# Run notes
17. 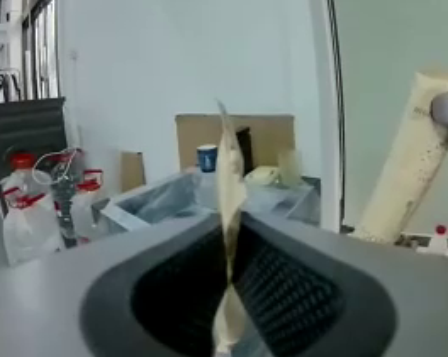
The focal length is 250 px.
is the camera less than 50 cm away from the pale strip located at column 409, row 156 yes
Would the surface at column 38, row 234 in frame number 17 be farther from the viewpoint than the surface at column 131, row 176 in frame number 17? no
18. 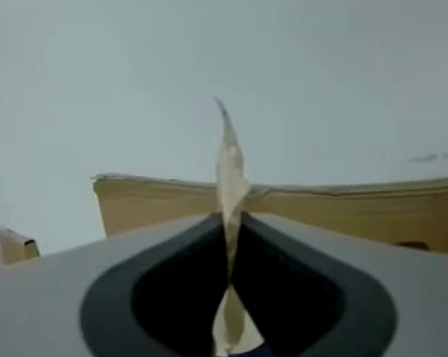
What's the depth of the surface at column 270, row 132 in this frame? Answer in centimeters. 32
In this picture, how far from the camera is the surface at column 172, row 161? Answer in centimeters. 39
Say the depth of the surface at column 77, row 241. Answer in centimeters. 57
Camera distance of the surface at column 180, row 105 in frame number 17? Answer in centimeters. 116
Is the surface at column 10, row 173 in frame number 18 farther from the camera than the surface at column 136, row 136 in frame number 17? no
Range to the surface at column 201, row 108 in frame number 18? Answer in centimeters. 34
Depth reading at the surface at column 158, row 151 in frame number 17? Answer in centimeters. 138
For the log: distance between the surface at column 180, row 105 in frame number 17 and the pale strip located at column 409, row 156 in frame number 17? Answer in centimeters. 108
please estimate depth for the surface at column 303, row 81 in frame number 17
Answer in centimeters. 75
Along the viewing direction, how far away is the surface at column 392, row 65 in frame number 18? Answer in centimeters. 24
